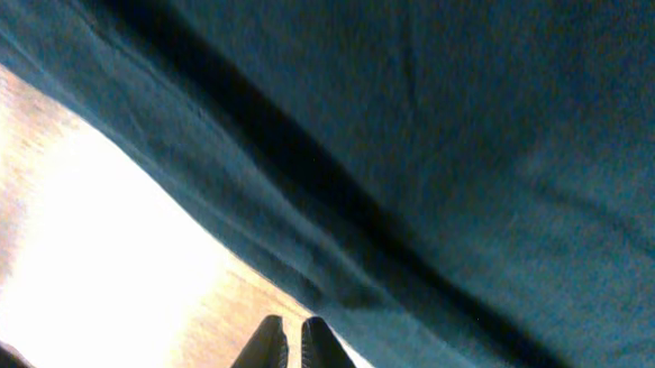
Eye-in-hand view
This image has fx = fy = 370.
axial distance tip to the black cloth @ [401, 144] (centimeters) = 0.6
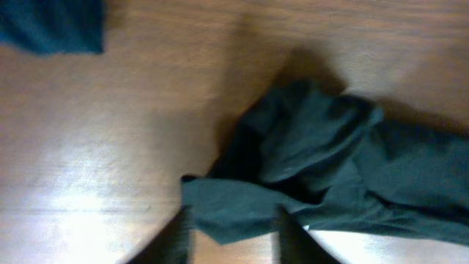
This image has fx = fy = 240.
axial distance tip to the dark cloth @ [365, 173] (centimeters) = 6.5
